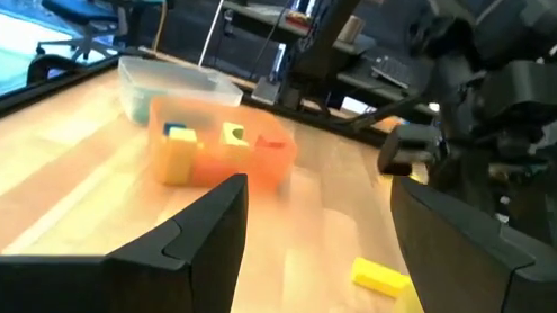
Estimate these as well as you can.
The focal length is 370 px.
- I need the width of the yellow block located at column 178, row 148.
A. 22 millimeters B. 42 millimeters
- B
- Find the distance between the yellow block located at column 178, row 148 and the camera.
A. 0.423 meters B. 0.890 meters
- A
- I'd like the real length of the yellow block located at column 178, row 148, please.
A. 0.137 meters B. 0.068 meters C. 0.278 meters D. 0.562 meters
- B
